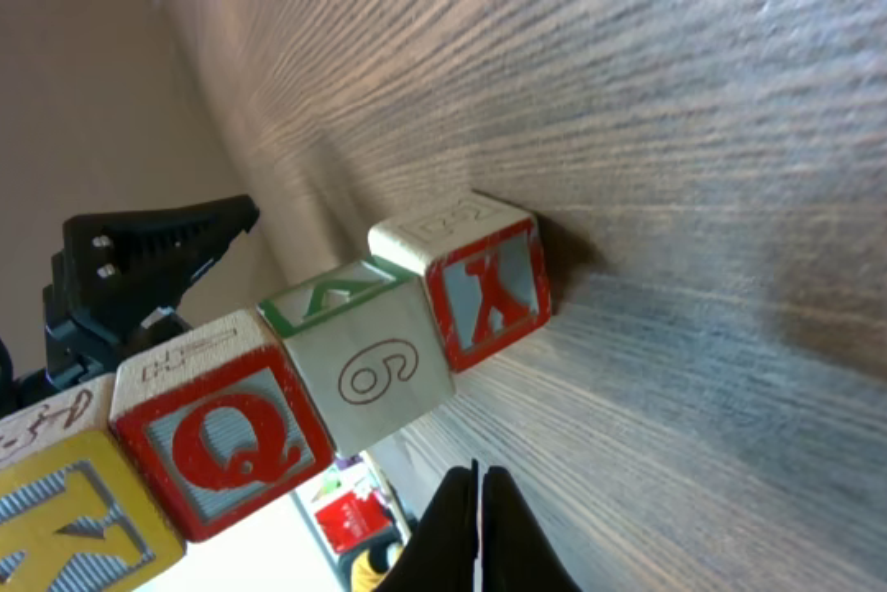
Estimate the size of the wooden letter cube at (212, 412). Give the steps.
True size ≈ 3.7 cm
Opposite edges: (171, 340), (264, 503)
Size in the image = √((264 − 171)² + (503 − 340)²) = 188 px
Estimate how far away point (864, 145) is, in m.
0.058
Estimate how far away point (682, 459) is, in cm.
11.3
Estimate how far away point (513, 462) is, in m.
0.212
